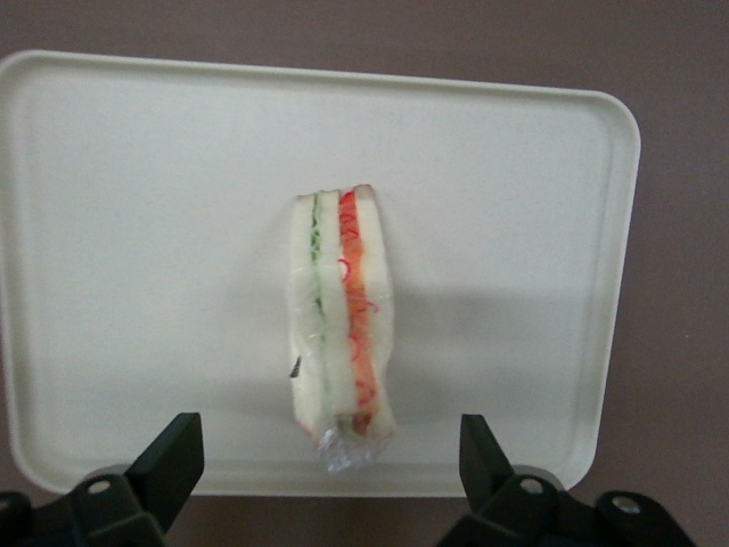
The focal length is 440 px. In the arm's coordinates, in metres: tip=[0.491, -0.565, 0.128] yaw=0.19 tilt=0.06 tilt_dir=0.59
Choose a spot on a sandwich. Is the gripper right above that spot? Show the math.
Sandwich: at (341, 320)
Going straight down, the gripper lands at: (336, 363)
Error right in the image ~ 0.003 m
Error up in the image ~ 0.021 m
Image right, in the arm's axes = (cos(yaw), sin(yaw)) = (cos(0.19), sin(0.19)) = (0.982, 0.189)
Image up, in the arm's axes = (-sin(yaw), cos(yaw)) = (-0.189, 0.982)
Move = error right * image right + error up * image up = 0.003 * (0.982, 0.189) + 0.021 * (-0.189, 0.982) = (-0.001, 0.021) m
Goal = tip + move = (0.491, -0.565) + (-0.001, 0.021) = (0.490, -0.544) m
Length of the move = sqrt((-0.001)**2 + 0.021**2) = 0.021 m
Lined up (within 0.02 m)? 0.021 >= 0.02, so no
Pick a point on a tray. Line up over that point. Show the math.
Tray: at (137, 228)
Going straight down, the gripper lands at: (336, 363)
Error right in the image ~ -0.118 m
Error up in the image ~ 0.070 m
Image right, in the arm's axes = (cos(yaw), sin(yaw)) = (cos(0.19), sin(0.19)) = (0.982, 0.189)
Image up, in the arm's axes = (-sin(yaw), cos(yaw)) = (-0.189, 0.982)
Move = error right * image right + error up * image up = -0.118 * (0.982, 0.189) + 0.070 * (-0.189, 0.982) = (-0.129, 0.046) m
Goal = tip + move = (0.491, -0.565) + (-0.129, 0.046) = (0.362, -0.519) m
Length of the move = sqrt((-0.129)**2 + 0.046**2) = 0.137 m
Already lined up (within 0.02 m)? 0.137 >= 0.02, so no
